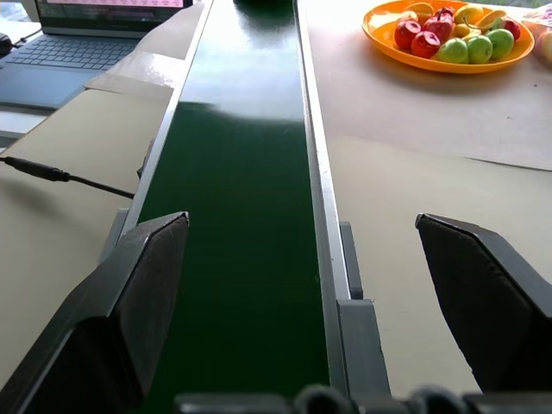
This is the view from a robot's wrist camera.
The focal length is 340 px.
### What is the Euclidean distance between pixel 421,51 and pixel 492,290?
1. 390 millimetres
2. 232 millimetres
1.

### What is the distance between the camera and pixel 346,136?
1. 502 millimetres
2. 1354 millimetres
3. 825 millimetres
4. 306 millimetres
4.

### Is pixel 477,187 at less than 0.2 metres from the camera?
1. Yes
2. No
2.

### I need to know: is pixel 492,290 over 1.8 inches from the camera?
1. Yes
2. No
1.

